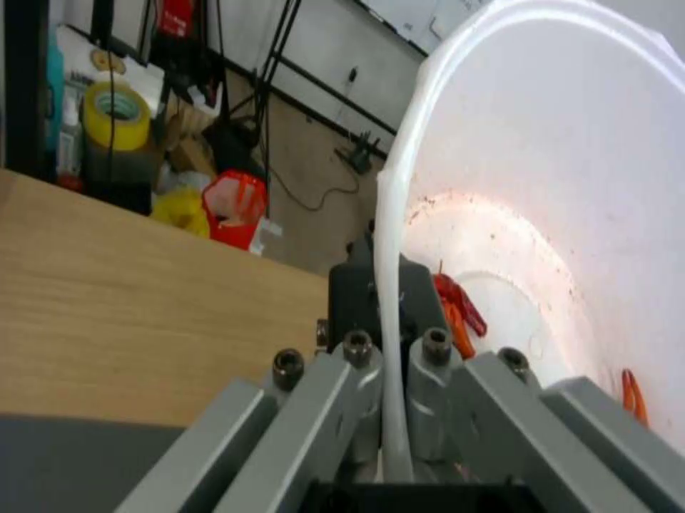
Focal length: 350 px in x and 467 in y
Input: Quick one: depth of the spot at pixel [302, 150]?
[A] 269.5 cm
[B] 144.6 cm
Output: [A] 269.5 cm
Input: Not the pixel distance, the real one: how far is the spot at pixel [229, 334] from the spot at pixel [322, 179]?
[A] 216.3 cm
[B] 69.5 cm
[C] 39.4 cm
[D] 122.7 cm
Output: [A] 216.3 cm
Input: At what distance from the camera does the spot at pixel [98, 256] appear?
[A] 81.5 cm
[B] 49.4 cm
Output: [B] 49.4 cm
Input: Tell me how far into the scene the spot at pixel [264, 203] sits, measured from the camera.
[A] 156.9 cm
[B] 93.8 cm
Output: [A] 156.9 cm
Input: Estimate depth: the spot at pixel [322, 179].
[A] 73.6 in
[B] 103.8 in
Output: [B] 103.8 in
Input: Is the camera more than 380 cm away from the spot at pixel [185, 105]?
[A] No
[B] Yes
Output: [A] No
